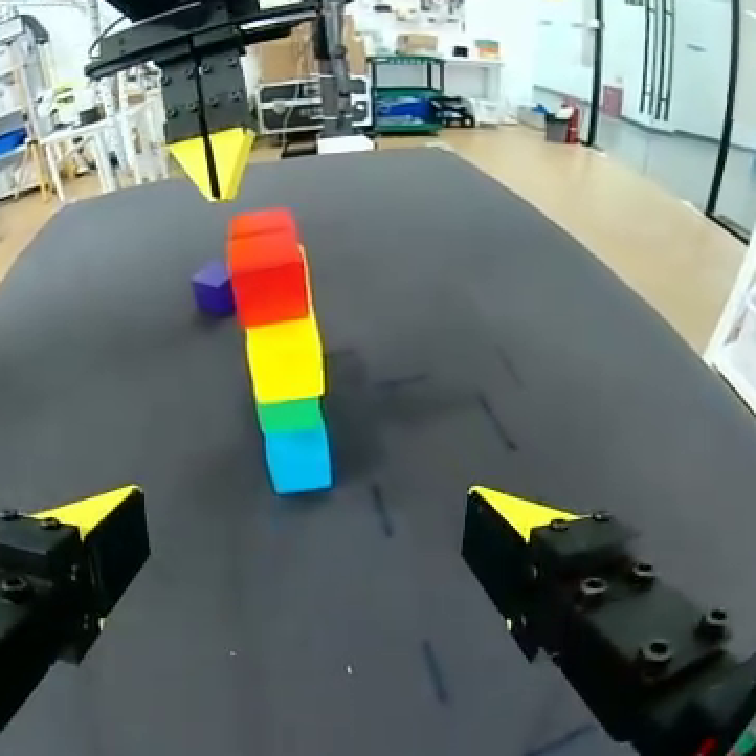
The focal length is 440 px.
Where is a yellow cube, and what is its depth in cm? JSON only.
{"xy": [287, 369], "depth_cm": 18.5}
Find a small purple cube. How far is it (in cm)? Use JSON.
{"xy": [212, 285], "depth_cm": 33.7}
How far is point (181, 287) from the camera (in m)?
0.394
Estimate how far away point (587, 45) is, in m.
3.091
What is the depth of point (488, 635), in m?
0.152
